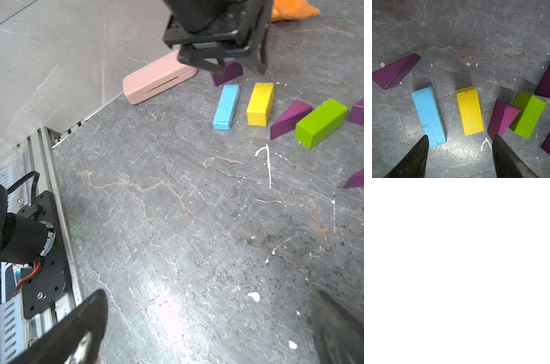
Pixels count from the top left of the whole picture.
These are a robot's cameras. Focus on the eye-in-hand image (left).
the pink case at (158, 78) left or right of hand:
left
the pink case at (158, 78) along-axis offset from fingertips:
40.0cm
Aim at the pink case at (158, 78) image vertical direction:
up
